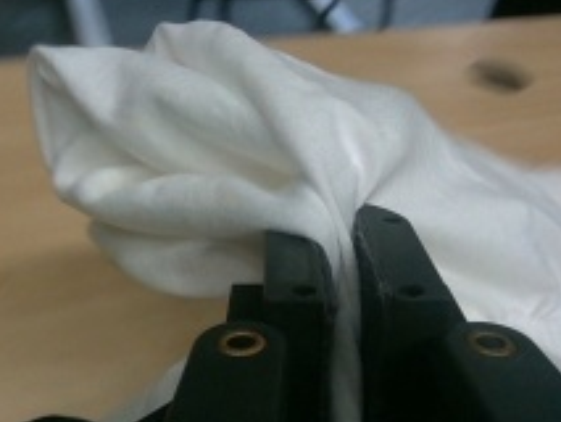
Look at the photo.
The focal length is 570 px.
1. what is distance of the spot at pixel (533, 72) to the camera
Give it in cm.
Close to 49.3 centimeters.
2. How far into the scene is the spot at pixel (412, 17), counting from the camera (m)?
1.968 meters from the camera.
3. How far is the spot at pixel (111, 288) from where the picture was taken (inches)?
Its depth is about 10.8 inches.
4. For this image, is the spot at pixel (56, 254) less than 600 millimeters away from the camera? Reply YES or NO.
YES
